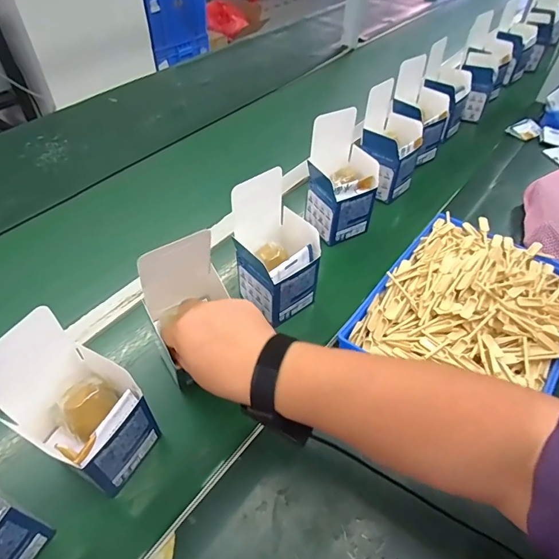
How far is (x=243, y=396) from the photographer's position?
33.9cm

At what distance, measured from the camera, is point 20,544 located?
34.2 cm

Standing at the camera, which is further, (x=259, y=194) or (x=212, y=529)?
(x=259, y=194)

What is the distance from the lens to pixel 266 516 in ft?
1.298

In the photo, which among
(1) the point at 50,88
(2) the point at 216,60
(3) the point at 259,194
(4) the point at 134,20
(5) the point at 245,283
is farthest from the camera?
(4) the point at 134,20

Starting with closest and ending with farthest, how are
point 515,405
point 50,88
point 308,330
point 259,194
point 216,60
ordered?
1. point 515,405
2. point 259,194
3. point 308,330
4. point 216,60
5. point 50,88

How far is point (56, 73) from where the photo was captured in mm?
1861

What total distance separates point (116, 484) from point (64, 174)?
0.635 meters

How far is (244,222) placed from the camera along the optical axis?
0.507 metres

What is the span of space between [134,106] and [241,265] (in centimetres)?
71.1

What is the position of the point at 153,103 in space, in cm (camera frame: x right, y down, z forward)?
(-32.2, -44.6, 104.0)

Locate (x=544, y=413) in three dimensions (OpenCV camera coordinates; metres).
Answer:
(0.189, 0.096, 0.286)

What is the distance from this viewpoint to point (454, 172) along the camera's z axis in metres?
0.860

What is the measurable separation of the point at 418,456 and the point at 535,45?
1251mm

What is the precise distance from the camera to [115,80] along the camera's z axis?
212.2 cm

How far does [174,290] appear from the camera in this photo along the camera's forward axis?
1.376 ft

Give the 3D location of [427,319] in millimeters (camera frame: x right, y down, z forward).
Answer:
(195, 54, 533)

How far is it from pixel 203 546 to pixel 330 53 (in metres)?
1.300

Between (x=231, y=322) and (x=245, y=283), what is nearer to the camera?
(x=231, y=322)

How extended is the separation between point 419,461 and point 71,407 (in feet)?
1.033

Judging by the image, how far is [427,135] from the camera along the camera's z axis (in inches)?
32.12

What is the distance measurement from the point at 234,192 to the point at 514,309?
38.2cm

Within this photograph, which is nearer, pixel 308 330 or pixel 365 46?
pixel 308 330
